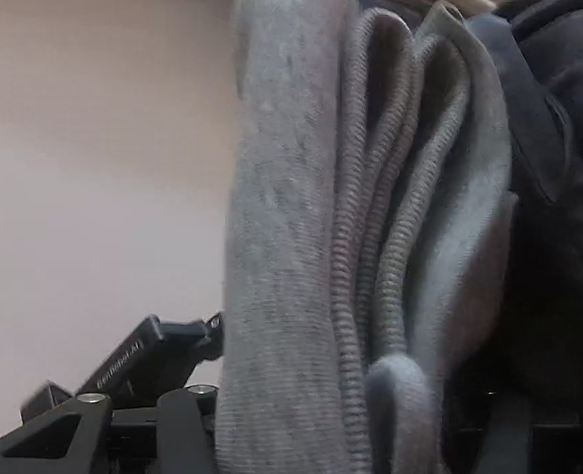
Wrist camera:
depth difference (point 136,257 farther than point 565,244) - 34in
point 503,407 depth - 3in
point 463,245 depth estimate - 3in
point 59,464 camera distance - 3in
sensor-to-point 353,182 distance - 3in
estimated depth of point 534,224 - 4in
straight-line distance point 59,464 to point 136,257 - 37in
